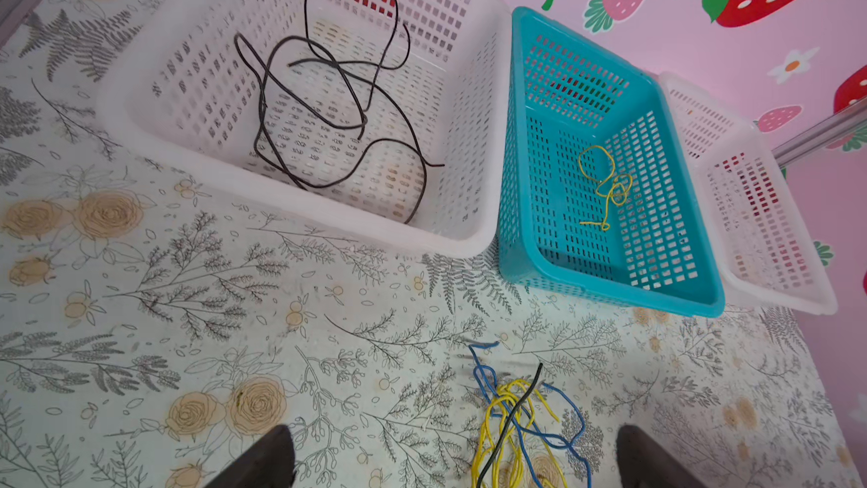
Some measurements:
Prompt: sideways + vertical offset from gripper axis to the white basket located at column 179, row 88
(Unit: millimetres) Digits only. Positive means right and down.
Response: -196, -80

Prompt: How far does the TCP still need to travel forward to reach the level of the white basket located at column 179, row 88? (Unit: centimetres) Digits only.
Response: 20

